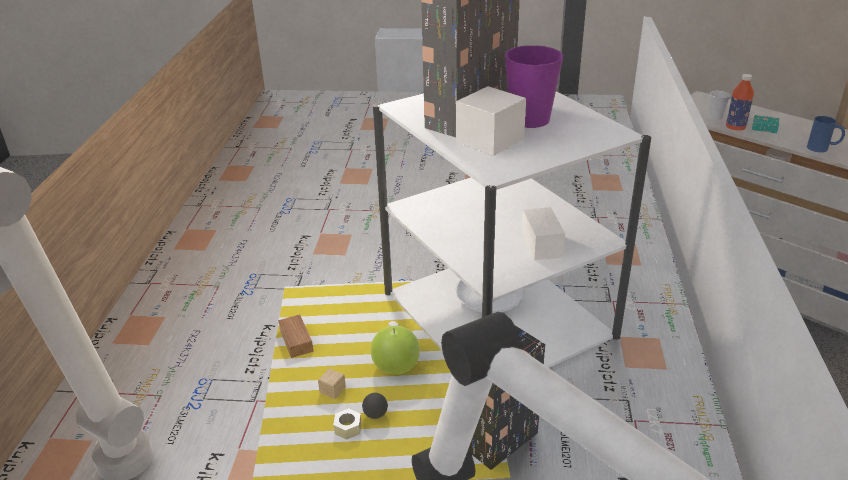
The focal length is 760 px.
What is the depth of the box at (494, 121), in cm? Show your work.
True span ≈ 9.8 cm
Opposite edges: (456, 121), (524, 121)
Apparent span = 524 − 456 = 68 px
Depth = focal length × true span ÷ apparent span = 760 × 9.8 ÷ 68 = 109.5 cm
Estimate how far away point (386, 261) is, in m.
1.397
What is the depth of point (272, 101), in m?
2.231
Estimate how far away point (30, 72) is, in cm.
382.1
